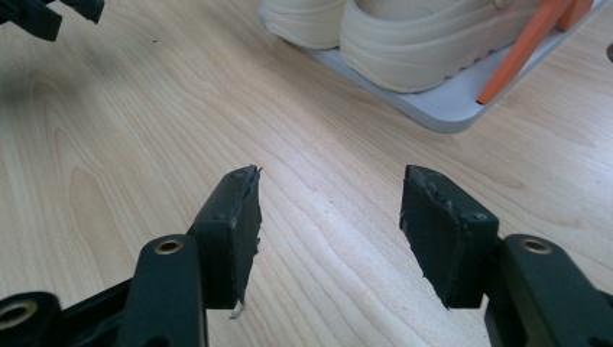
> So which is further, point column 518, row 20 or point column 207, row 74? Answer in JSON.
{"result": "point column 207, row 74"}
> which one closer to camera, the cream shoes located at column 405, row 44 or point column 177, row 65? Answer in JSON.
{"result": "cream shoes located at column 405, row 44"}
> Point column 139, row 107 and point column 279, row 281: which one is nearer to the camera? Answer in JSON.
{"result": "point column 279, row 281"}
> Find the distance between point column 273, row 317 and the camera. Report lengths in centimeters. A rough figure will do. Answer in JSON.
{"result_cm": 17}
